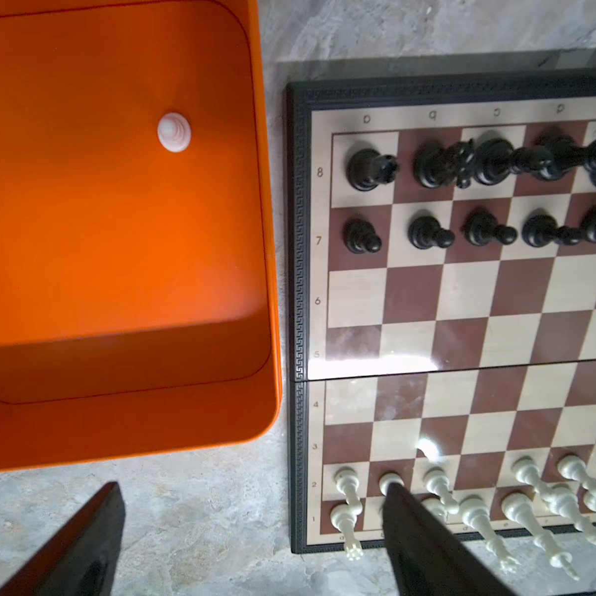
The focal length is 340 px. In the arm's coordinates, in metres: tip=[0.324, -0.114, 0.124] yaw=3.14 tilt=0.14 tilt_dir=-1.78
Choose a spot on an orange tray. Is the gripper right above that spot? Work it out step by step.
Orange tray: at (29, 267)
Spot straight below the gripper: (243, 331)
Error right in the image ≈ -0.116 m
Error up in the image ≈ 0.038 m
Image right, in the arm's axes = (cos(yaw), sin(yaw)) = (cos(3.14), sin(3.14)) = (-1.000, 0.002)
Image up, in the arm's axes = (-sin(yaw), cos(yaw)) = (-0.002, -1.000)
Move = error right × image right + error up × image up = -0.116 × (-1.000, 0.002) + 0.038 × (-0.002, -1.000) = (0.116, -0.038) m
Goal = tip + move = (0.324, -0.114) + (0.116, -0.038) = (0.440, -0.152) m
Length of the move = √(0.116² + (-0.038)²) = 0.122 m
Lined up (within 0.02 m)? 0.122 ≥ 0.02, so no
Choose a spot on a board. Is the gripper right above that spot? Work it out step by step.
Board: at (489, 354)
Spot straight below the gripper: (243, 331)
Error right in the image ≈ 0.146 m
Error up in the image ≈ -0.013 m
Image right, in the arm's axes = (cos(yaw), sin(yaw)) = (cos(3.14), sin(3.14)) = (-1.000, 0.002)
Image up, in the arm's axes = (-sin(yaw), cos(yaw)) = (-0.002, -1.000)
Move = error right × image right + error up × image up = 0.146 × (-1.000, 0.002) + (-0.013) × (-0.002, -1.000) = (-0.146, 0.013) m
Goal = tip + move = (0.324, -0.114) + (-0.146, 0.013) = (0.178, -0.101) m
Length of the move = √((-0.146)² + 0.013²) = 0.147 m
Lined up (within 0.02 m)? 0.147 ≥ 0.02, so no
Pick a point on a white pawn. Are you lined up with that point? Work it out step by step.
White pawn: at (476, 516)
Spot straight below the gripper: (243, 331)
Error right in the image ≈ 0.159 m
Error up in the image ≈ -0.126 m
Image right, in the arm's axes = (cos(yaw), sin(yaw)) = (cos(3.14), sin(3.14)) = (-1.000, 0.002)
Image up, in the arm's axes = (-sin(yaw), cos(yaw)) = (-0.002, -1.000)
Move = error right × image right + error up × image up = 0.159 × (-1.000, 0.002) + (-0.126) × (-0.002, -1.000) = (-0.159, 0.126) m
Goal = tip + move = (0.324, -0.114) + (-0.159, 0.126) = (0.165, 0.012) m
Length of the move = √((-0.159)² + 0.126²) = 0.203 m
Lined up (within 0.02 m)? 0.203 ≥ 0.02, so no
